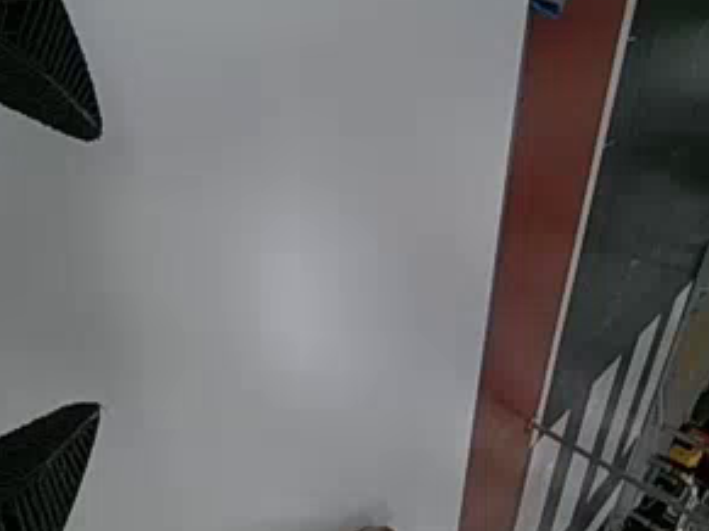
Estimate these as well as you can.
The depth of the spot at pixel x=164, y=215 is 27.0 cm.
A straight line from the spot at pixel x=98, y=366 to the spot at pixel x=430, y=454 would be 43.5 cm long.
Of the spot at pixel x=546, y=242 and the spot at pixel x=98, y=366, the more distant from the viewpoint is the spot at pixel x=546, y=242.
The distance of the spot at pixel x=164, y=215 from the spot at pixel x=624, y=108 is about 316.0 cm.
